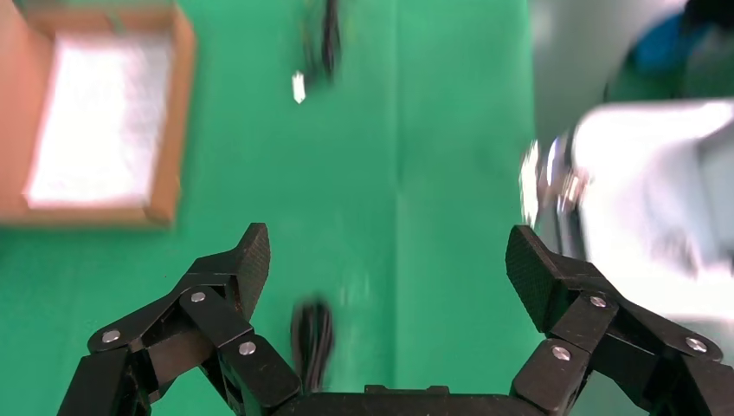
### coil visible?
yep

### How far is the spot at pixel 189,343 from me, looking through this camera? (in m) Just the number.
0.102

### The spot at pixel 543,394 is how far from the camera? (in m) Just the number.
0.074

